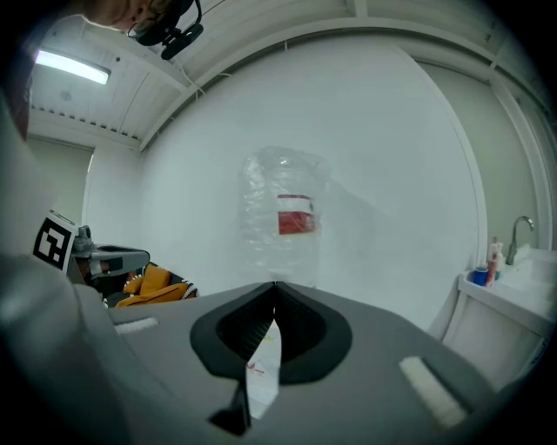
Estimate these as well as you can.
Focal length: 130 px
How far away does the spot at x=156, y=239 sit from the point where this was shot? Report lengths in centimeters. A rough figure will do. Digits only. 133
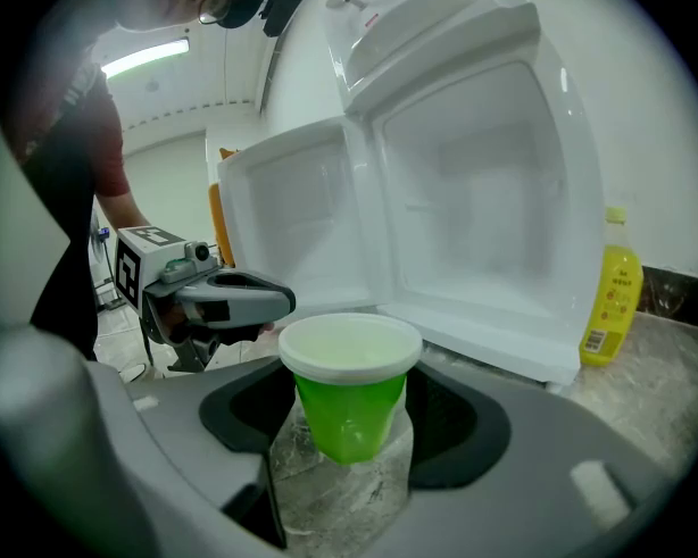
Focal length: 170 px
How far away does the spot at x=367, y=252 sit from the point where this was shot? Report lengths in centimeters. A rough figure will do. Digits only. 30
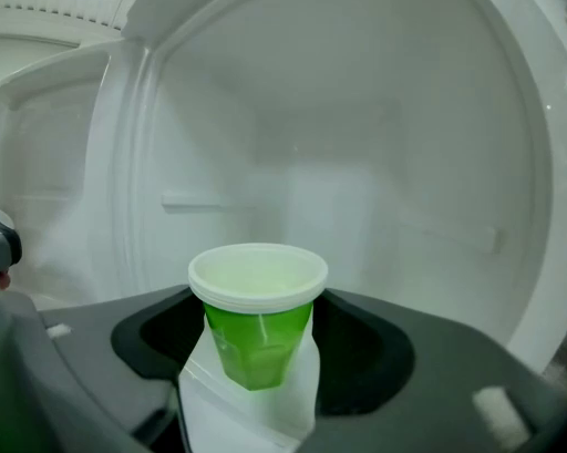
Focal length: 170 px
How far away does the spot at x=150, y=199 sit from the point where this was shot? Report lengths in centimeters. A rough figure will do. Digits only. 12
